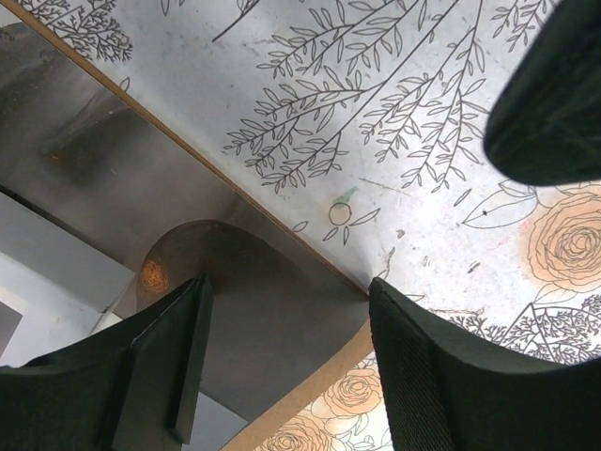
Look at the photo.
Looking at pixel (392, 164) and pixel (155, 360), the camera sits closer to pixel (155, 360).
Pixel (268, 154) has a depth from the camera of 13.5 centimeters.
The camera is separated from pixel (491, 229) by 14.5 centimeters.
From the viewpoint of this photo, pixel (69, 179) is 13.6 centimeters away.
In camera coordinates, pixel (576, 276) has a depth of 15.2 centimeters.
The camera depth at pixel (406, 233) is 14.6 centimeters.
